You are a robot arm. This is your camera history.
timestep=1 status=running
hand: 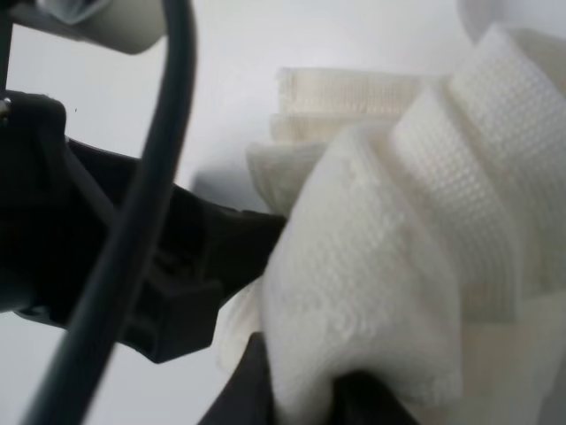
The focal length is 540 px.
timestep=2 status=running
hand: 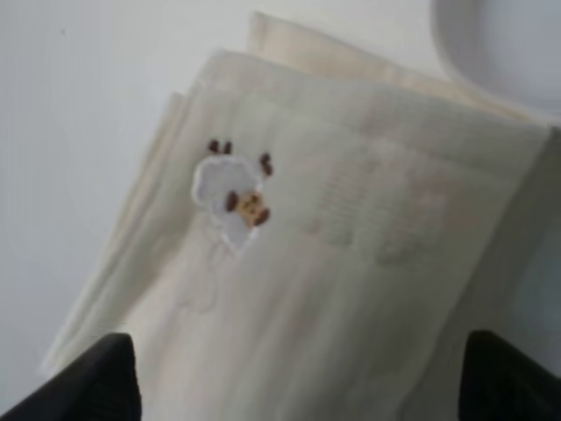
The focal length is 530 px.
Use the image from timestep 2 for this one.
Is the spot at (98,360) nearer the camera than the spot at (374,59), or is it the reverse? spot at (98,360)
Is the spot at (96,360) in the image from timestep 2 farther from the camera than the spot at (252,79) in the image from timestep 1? no
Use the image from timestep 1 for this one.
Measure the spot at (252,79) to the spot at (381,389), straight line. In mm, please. 174
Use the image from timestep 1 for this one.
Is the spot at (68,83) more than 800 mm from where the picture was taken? no
